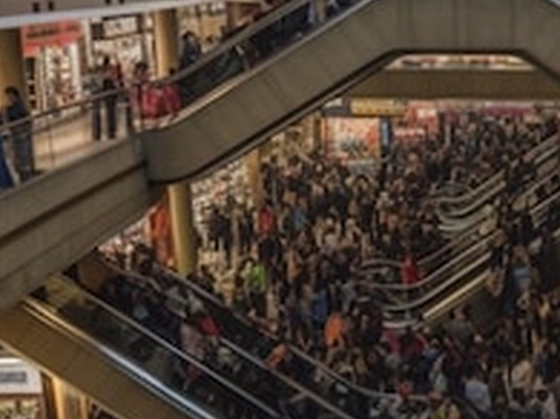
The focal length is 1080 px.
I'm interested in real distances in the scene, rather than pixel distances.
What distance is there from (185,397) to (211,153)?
3519 millimetres

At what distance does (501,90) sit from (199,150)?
14.0 m

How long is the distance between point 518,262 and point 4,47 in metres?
8.71

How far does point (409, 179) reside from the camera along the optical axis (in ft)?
85.5

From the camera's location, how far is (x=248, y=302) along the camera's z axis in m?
19.7

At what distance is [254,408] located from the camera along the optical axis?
14146mm

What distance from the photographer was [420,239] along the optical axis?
20856 mm

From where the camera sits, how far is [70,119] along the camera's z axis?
13745mm

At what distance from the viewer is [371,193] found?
83.4 ft

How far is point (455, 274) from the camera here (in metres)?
19.1

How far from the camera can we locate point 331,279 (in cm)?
1874

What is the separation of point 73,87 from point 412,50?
30.4 ft

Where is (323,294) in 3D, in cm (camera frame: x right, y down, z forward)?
(72, 139, 1777)

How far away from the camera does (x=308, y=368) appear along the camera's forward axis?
597 inches

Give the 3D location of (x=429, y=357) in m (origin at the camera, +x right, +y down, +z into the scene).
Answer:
(2.12, 2.11, 15.22)

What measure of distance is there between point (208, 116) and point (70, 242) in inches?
119

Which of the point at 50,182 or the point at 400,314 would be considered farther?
the point at 400,314

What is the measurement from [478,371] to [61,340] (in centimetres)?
553

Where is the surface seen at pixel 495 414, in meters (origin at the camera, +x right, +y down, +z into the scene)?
(2.76, 2.64, 13.56)
